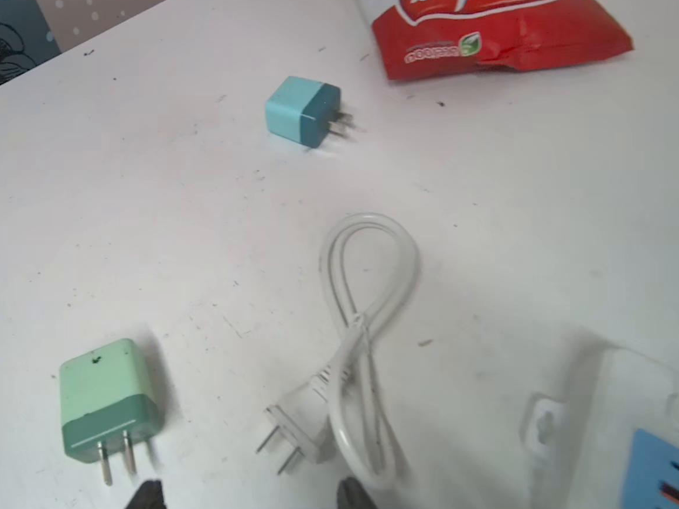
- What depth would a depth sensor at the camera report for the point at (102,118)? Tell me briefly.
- About 31.4 cm from the camera.
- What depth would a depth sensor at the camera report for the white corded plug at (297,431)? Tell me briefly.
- About 17.7 cm from the camera.
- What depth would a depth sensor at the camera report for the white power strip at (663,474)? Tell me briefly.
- About 17.4 cm from the camera.
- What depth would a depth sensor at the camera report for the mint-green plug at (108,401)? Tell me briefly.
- About 16.5 cm from the camera.
